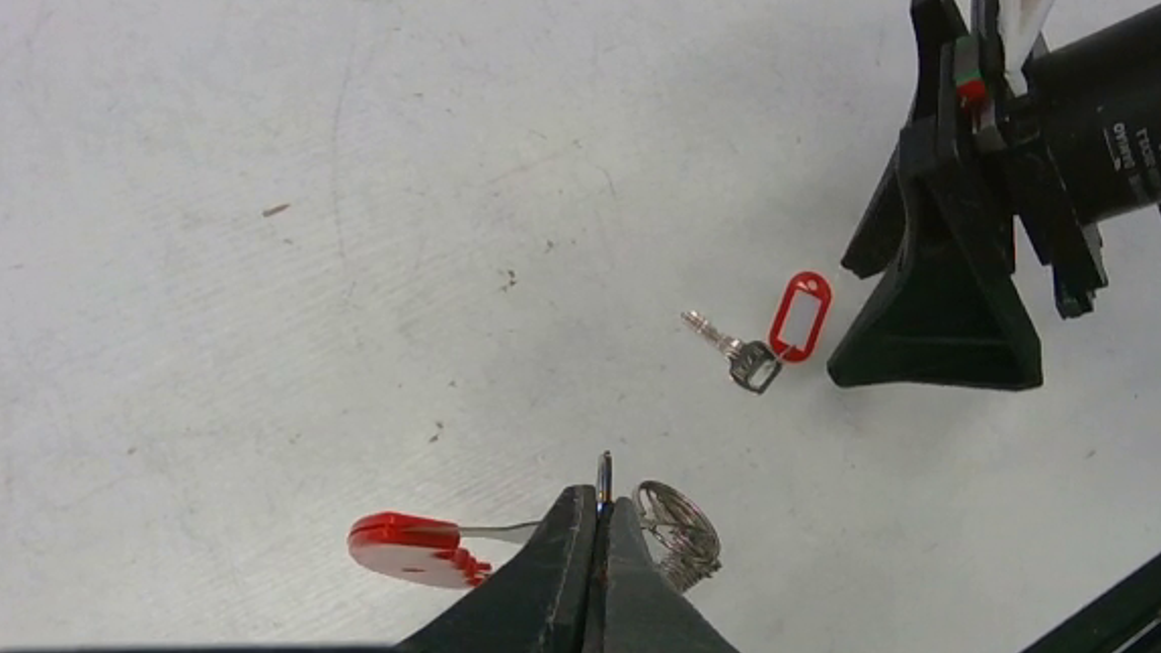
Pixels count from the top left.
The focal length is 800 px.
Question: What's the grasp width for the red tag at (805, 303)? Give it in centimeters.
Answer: Around 2.4 cm across.

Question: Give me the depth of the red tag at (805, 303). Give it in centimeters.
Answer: Roughly 39.0 cm from the viewpoint.

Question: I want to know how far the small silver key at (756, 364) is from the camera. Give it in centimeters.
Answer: About 37.9 cm from the camera.

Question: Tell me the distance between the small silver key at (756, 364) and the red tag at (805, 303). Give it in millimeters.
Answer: Approximately 42 mm.

